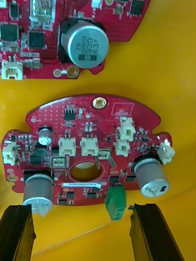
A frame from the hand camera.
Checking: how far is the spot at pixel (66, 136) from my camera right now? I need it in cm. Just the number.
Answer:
11.2
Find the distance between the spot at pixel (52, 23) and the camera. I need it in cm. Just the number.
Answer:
8.5
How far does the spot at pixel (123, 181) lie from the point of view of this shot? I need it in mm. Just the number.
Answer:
146
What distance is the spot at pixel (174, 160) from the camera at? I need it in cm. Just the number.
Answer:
15.2
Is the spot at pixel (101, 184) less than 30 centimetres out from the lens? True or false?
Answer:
True
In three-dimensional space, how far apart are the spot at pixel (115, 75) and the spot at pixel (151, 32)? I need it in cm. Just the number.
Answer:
2.6
